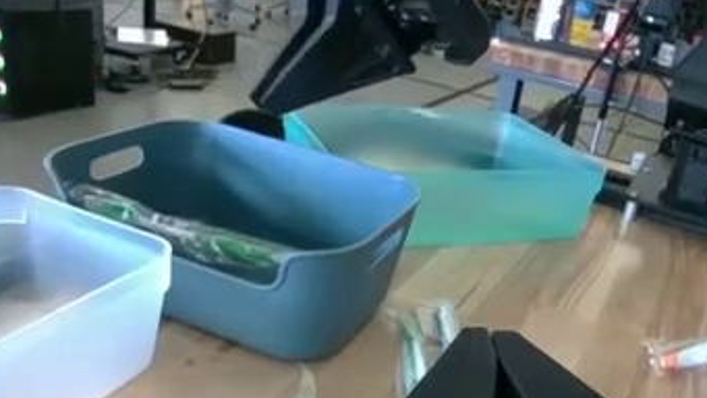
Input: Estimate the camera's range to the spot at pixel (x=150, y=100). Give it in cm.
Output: 396.4 centimeters
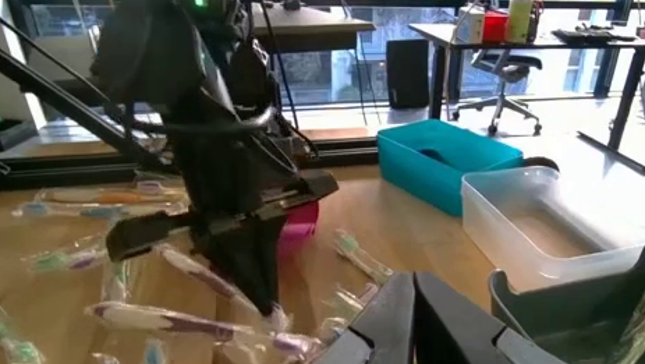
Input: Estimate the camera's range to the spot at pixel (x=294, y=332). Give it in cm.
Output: 38.8 centimeters
